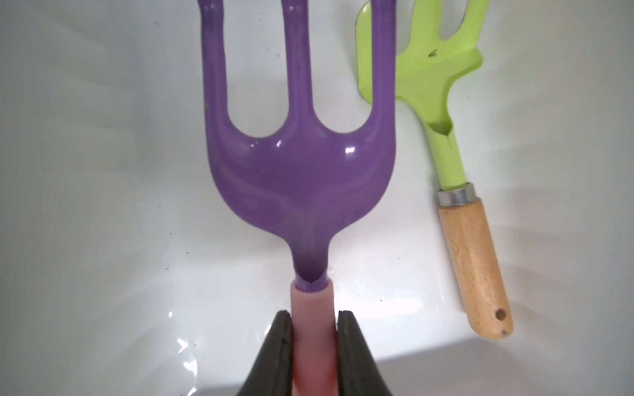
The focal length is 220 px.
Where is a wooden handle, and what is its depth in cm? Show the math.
Pixel: (465, 226)
Opposite edges: (460, 206), (494, 338)
Span in the image = √((494 − 460)² + (338 − 206)²) = 136 px
Real span ≈ 7.7 cm
Distance from the camera = focal length × real span / span in the image = 220 × 7.7 / 136 = 12.5 cm
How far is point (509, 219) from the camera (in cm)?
13.1
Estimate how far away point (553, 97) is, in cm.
10.3
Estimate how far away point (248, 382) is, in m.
0.061
